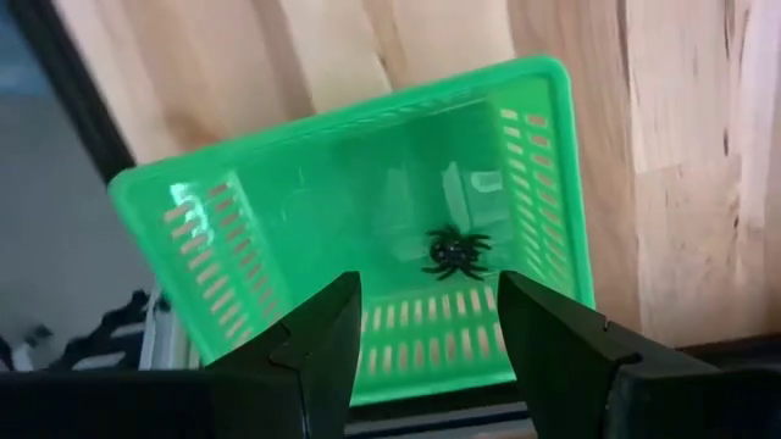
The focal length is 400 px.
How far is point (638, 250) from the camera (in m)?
0.187
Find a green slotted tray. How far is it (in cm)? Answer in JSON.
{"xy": [294, 232], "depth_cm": 19.7}
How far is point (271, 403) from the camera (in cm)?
4.8
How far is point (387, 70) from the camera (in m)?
0.167
